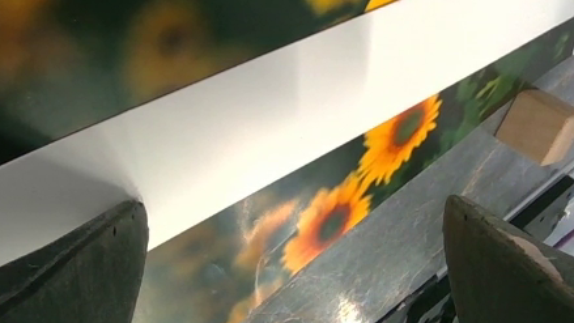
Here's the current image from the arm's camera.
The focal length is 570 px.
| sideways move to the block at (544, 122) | 128 mm right. |
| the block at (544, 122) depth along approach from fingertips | 108 mm. |
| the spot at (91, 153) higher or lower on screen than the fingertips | Higher. |
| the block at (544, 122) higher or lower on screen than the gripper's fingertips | Higher. |
